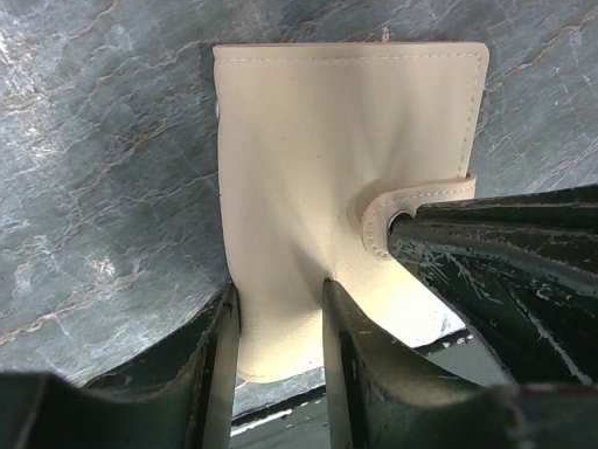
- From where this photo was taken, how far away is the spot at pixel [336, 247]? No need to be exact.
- 141 millimeters.
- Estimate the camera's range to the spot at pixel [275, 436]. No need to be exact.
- 187 millimeters.
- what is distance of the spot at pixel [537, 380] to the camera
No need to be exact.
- 107 millimeters.
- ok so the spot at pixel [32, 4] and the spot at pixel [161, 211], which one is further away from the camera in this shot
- The spot at pixel [161, 211].
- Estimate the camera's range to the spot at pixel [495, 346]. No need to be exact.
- 118 millimeters.
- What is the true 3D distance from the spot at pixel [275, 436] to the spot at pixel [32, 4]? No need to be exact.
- 170 millimeters.
